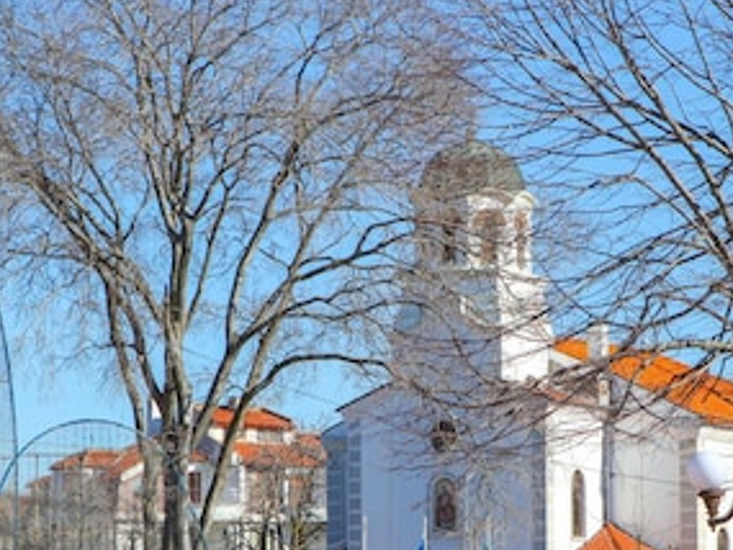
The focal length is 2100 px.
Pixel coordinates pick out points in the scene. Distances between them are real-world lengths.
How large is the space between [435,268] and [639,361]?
900cm

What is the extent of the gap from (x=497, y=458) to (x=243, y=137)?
9.29m

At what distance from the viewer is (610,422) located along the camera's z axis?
2175 centimetres

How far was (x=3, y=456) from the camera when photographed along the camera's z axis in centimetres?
2587

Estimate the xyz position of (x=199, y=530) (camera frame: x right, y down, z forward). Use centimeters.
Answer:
(-236, 362, 2967)

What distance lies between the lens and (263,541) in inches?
3092

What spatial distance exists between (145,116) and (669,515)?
132 feet

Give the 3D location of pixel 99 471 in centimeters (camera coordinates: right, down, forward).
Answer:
(-345, 254, 2712)

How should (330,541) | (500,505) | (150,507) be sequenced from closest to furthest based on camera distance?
(150,507)
(500,505)
(330,541)

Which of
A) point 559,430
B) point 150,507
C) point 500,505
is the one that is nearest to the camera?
point 559,430

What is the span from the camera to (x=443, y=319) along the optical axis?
87.8 feet

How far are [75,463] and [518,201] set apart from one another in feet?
21.2

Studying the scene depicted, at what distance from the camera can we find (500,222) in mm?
26955

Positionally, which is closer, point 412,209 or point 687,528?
point 412,209

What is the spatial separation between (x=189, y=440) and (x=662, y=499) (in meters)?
38.8

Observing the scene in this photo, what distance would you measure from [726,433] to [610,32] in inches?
1886

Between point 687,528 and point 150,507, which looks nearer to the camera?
point 150,507

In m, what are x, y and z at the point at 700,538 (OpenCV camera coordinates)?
(10.71, 8.44, 66.81)

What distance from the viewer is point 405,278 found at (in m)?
31.2

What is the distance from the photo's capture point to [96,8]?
30.6m

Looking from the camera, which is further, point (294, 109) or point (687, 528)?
point (687, 528)

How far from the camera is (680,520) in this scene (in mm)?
67416

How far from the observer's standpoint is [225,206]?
32.0 meters
